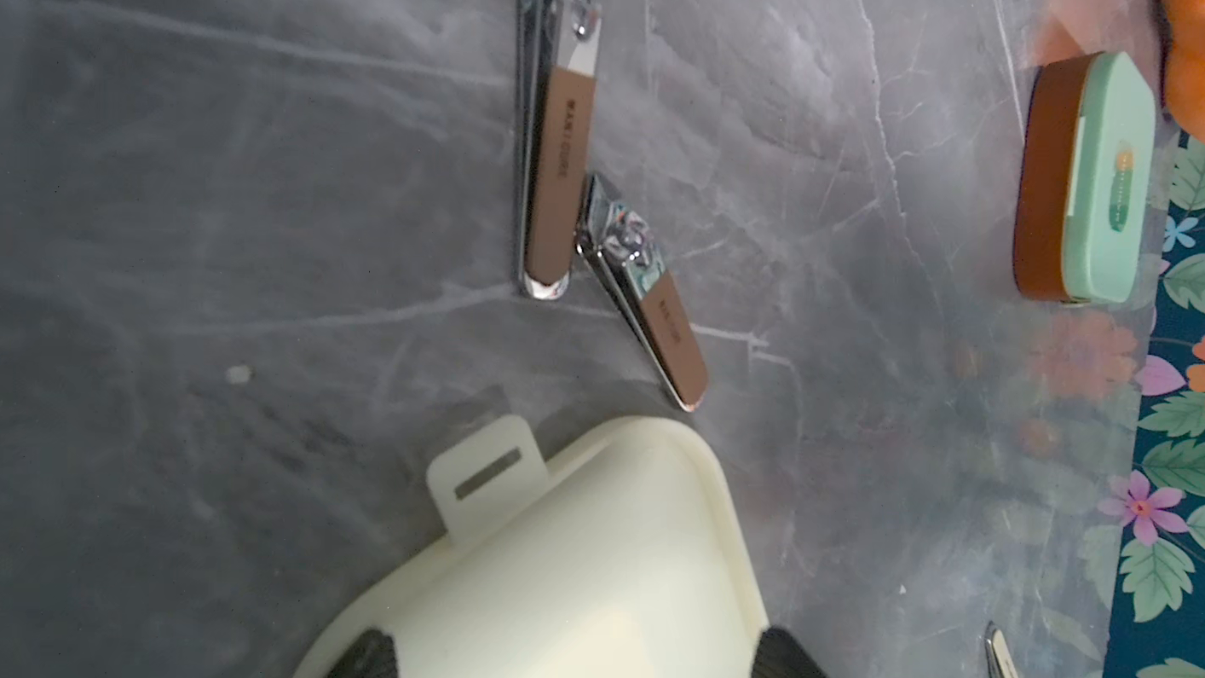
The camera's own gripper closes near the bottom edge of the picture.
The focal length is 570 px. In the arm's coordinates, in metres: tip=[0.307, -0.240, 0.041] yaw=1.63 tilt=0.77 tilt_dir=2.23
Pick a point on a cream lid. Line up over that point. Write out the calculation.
Cream lid: pixel (592, 527)
Where the gripper would land: (506, 595)
Error right in the picture: about 0.022 m
Error up in the picture: about 0.009 m
Picture right, in the arm's axes = (cos(yaw), sin(yaw)) = (cos(1.63), sin(1.63)) = (-0.059, 0.998)
Picture up, in the arm's axes = (-sin(yaw), cos(yaw)) = (-0.998, -0.059)
Move = error right * picture right + error up * picture up = 0.022 * (-0.059, 0.998) + 0.009 * (-0.998, -0.059) = (-0.010, 0.021) m
Goal = tip + move = (0.307, -0.240) + (-0.010, 0.021) = (0.297, -0.219) m
Length of the move = sqrt((-0.010)^2 + 0.021^2) = 0.023 m
Lined up before moving (within 0.02 m)? 0.023 >= 0.02, so no
